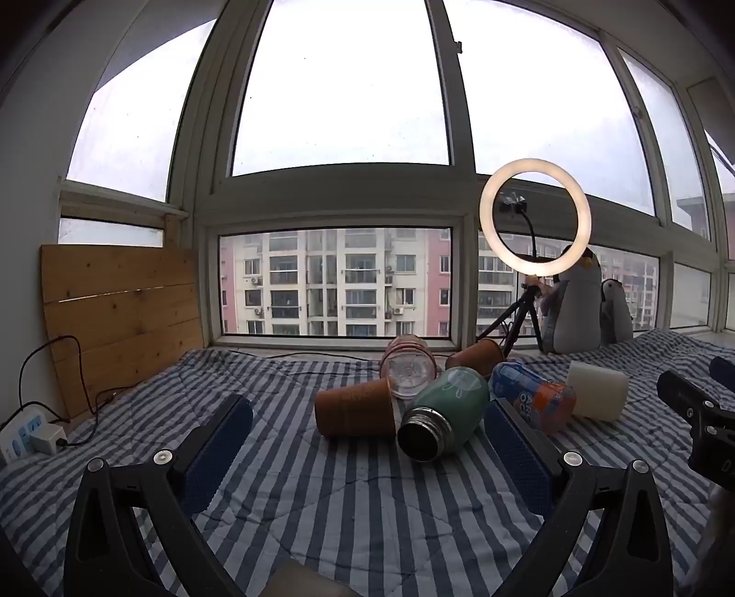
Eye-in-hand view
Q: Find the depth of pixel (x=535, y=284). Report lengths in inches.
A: Its depth is about 21.7 inches.
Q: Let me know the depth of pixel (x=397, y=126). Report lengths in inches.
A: About 24.1 inches.
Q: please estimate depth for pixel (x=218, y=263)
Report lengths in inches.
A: Estimated at 28.3 inches.
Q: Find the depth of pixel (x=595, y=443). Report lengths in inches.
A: Somewhere near 9.0 inches.
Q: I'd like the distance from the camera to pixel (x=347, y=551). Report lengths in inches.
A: I'd estimate 5.8 inches.
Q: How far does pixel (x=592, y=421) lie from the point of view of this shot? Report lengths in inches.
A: About 10.9 inches from the camera.
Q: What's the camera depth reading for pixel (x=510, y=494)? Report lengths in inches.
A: Looks like 7.5 inches.
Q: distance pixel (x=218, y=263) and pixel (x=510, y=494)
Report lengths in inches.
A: Roughly 32.4 inches.
